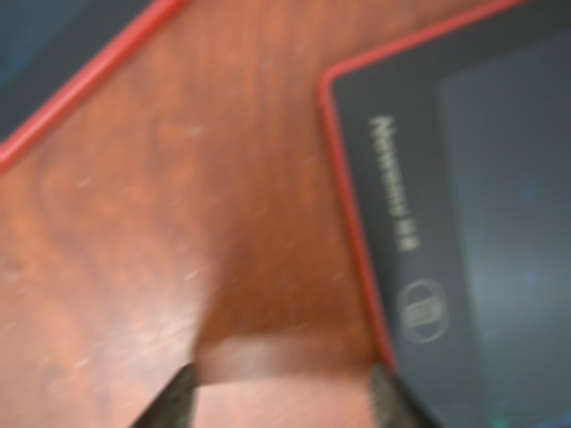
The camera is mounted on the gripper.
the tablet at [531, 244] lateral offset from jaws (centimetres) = 7.8 right
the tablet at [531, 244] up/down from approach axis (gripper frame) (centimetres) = 4.7 up
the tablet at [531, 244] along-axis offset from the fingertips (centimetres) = 1.2
